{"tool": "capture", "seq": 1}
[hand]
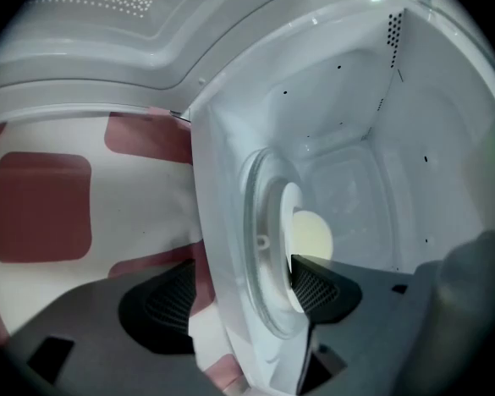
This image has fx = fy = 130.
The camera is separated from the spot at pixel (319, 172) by two hundred seventy-one millimetres.
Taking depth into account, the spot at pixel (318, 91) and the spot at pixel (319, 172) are one hundred ninety-two millimetres apart.
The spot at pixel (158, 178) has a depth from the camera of ninety-two millimetres.
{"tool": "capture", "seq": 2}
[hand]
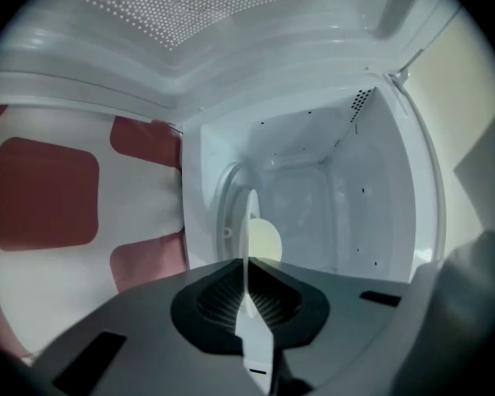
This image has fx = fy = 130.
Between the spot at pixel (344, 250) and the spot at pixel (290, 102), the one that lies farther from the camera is the spot at pixel (344, 250).
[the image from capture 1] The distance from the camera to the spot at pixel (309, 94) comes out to one hundred thirteen millimetres.
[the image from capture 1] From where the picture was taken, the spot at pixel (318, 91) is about one hundred nine millimetres away.
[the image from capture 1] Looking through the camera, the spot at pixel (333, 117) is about one hundred sixty-three millimetres away.
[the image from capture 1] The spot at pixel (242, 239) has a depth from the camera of eighty-three millimetres.
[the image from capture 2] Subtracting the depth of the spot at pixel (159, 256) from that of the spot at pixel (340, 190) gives one hundred thirty-eight millimetres.
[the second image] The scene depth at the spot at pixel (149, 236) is one hundred millimetres.
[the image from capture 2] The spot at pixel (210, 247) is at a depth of one hundred fourteen millimetres.
